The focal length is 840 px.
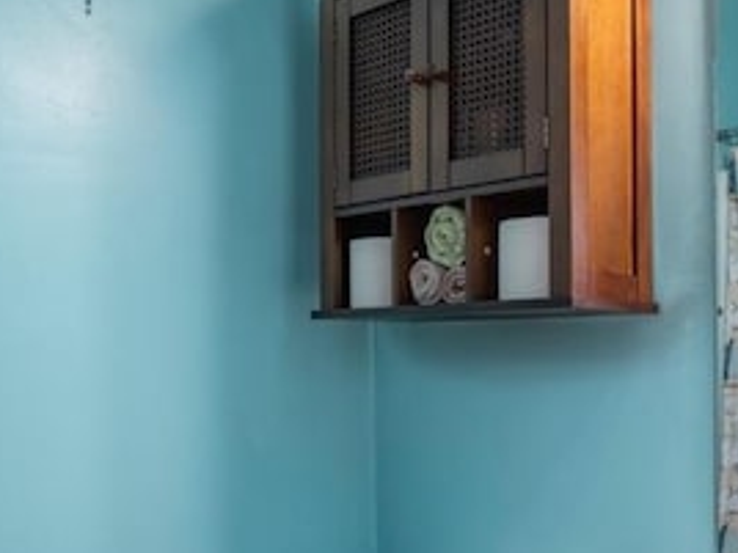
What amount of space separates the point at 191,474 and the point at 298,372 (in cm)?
25

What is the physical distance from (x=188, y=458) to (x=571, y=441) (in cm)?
60

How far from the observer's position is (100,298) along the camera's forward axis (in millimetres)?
1314

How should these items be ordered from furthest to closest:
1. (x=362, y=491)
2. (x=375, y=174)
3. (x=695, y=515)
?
1. (x=362, y=491)
2. (x=375, y=174)
3. (x=695, y=515)

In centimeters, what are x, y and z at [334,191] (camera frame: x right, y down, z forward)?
(-4, -13, 137)

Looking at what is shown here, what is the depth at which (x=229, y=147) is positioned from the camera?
4.80 feet

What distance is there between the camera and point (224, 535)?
1.41 metres

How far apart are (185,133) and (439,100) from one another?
0.43m

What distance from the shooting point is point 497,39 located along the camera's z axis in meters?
1.16

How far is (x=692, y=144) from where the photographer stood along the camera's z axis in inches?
45.0

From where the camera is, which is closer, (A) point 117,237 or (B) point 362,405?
(A) point 117,237

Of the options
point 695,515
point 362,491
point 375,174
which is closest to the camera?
point 695,515

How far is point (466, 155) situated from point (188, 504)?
69cm

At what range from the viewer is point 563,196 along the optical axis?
3.42 feet

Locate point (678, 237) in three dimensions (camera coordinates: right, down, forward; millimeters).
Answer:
(442, -57, 1142)

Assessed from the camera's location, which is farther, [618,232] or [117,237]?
[117,237]

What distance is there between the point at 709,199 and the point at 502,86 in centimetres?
33

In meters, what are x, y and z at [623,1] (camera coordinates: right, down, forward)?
(0.36, -0.39, 1.15)

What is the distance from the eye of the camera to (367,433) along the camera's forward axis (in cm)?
159

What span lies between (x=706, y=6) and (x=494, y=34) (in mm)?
304

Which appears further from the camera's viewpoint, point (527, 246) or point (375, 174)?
point (375, 174)

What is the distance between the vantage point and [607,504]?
1209 millimetres

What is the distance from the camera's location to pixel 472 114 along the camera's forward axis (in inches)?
46.6
